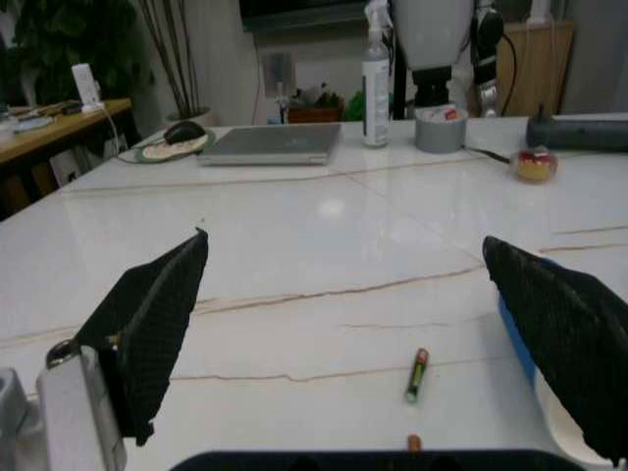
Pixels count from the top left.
What is the distance between the camera and the small battery seen at (417, 375)? Roughly is fine.
=> Somewhere near 27 centimetres.
How far does pixel (287, 290) lie from the point of view of this shot? Roughly is fine.
=> Somewhere near 39 centimetres.
What is the depth value of pixel (576, 143)? Roughly is fine.
=> About 58 centimetres.
What's the camera's distance to pixel (525, 85)? Roughly is fine.
=> The depth is 188 centimetres.
Which lies at the greater depth: pixel (21, 302) or pixel (591, 425)?
=> The more distant is pixel (21, 302).
Tell me how far into the scene pixel (373, 341) sits, measured from the camera. Roughly is fine.
=> About 32 centimetres from the camera.
